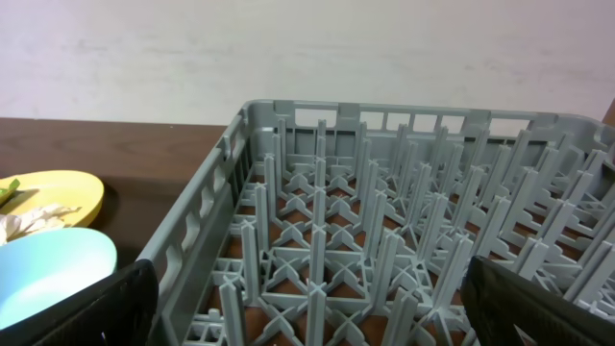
Projected onto the approach axis, the distance from the fingertips to the plate @ column 69, row 187 comes to 0.29m.
Horizontally, the blue bowl @ column 54, row 260 is offset from the gripper to the left.
Centering the tool tip on the plate @ column 69, row 187 calls for a sideways translation of 0.31m left.
For the fingertips to be even with the blue bowl @ column 54, row 260, the arm must advance 0.15m.
